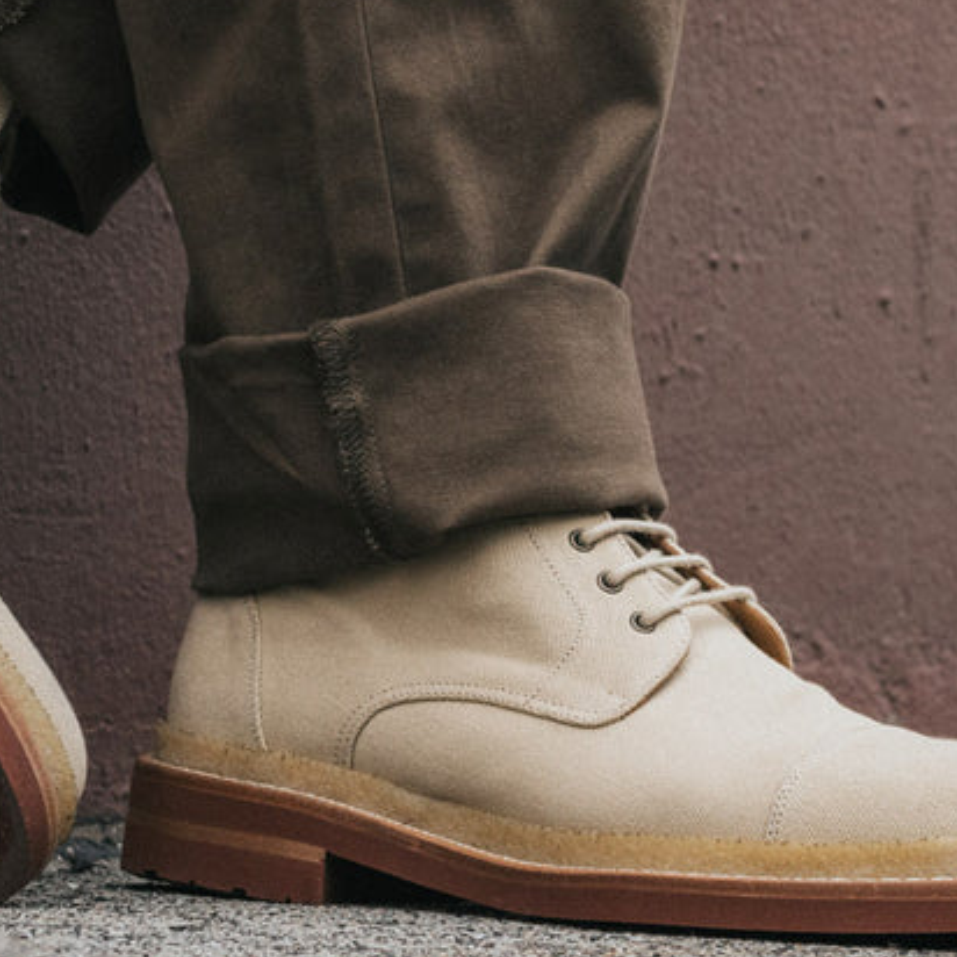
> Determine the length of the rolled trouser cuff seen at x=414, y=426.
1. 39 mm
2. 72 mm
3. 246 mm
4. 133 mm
4.
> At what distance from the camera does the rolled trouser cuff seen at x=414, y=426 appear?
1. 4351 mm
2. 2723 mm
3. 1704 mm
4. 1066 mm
4.
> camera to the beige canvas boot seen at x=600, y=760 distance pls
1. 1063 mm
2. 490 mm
1.
